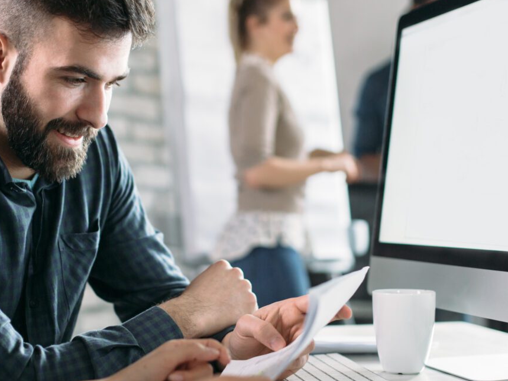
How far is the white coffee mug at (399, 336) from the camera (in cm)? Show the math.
Opposite edges: (404, 289), (404, 374)
Actual size: about 10.4 cm
Apparent size = 374 - 289 = 85 px
Focal length: about 810 px
Depth = focal length * actual size / apparent size = 810 * 10.4 / 85 = 99.1 cm
